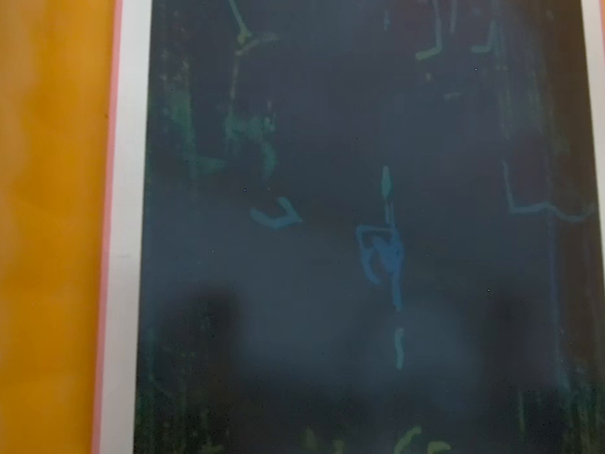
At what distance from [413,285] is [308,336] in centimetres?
3.9

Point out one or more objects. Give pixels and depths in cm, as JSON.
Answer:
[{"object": "tablet", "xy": [363, 223], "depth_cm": 14.5}]

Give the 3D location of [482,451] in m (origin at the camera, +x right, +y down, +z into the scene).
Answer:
(0.060, 0.070, 0.139)

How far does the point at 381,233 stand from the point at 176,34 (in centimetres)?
8.9

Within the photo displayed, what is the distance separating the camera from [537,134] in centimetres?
16.4

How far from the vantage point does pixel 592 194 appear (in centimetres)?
16.3

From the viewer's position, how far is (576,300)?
155mm

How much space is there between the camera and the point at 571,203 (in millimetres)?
161

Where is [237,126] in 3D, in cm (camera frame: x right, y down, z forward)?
(-2.1, -3.0, 14.2)

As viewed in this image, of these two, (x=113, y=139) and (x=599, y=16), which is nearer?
(x=113, y=139)

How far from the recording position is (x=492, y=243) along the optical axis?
0.152m

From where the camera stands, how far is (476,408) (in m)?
0.142

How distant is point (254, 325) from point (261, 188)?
0.134 feet

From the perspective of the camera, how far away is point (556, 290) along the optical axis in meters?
0.155

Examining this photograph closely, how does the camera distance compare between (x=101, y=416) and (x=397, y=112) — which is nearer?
(x=101, y=416)

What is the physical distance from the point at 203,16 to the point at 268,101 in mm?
33

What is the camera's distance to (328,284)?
14.0 centimetres

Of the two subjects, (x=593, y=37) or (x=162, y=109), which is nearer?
(x=162, y=109)
